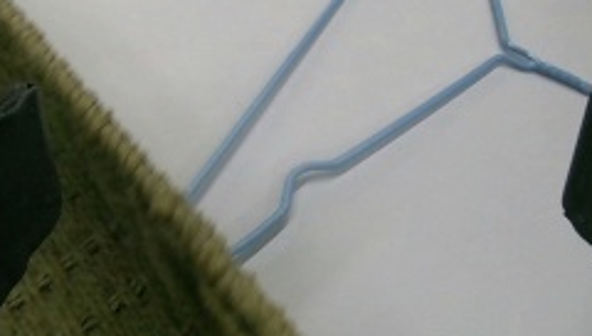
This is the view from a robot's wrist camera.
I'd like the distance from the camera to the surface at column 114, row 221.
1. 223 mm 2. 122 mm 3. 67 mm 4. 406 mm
1
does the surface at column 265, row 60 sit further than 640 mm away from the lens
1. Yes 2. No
2
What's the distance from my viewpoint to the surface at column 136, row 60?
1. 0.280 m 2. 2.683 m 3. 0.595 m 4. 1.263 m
1
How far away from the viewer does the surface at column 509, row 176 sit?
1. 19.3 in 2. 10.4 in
2
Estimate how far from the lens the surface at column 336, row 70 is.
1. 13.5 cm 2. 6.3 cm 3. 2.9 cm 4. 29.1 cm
4
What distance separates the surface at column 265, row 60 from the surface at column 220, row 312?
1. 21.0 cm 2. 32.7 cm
1
